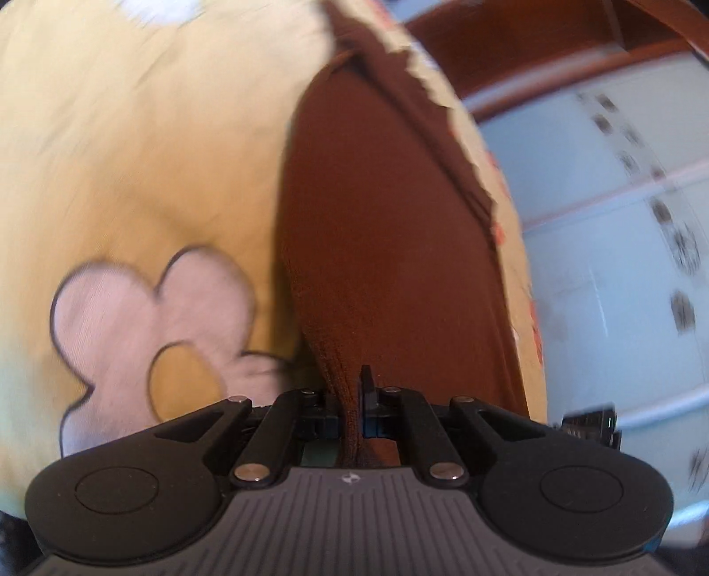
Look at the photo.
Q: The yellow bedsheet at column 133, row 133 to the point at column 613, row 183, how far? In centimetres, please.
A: 146.8 centimetres
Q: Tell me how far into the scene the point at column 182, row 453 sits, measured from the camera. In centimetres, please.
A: 6.0 centimetres
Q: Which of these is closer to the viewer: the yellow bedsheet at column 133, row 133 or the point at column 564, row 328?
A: the yellow bedsheet at column 133, row 133
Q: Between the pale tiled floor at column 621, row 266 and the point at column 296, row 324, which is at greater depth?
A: the pale tiled floor at column 621, row 266
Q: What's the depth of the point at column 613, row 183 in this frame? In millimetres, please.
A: 954 millimetres
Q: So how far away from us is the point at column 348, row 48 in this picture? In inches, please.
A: 10.9 inches
